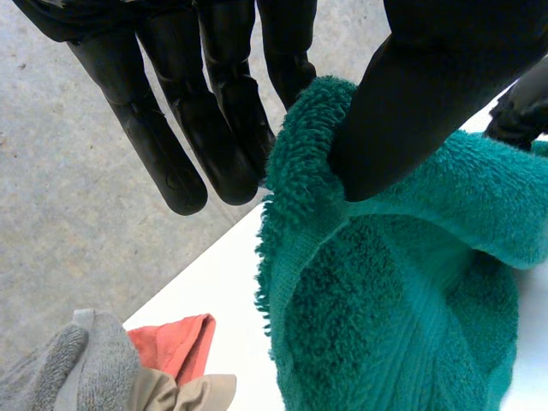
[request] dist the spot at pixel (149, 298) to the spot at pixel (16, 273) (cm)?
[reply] approx. 24.7 cm
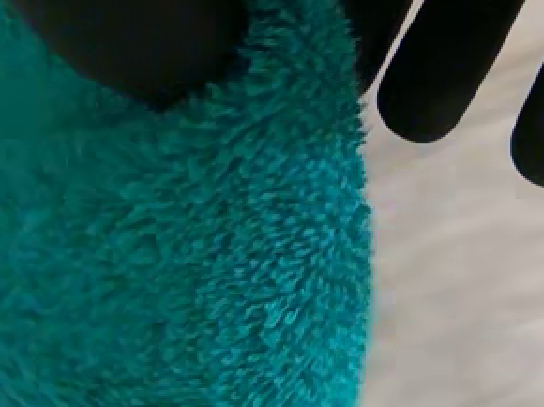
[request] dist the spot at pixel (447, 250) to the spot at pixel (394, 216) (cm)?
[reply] approx. 4.9 cm
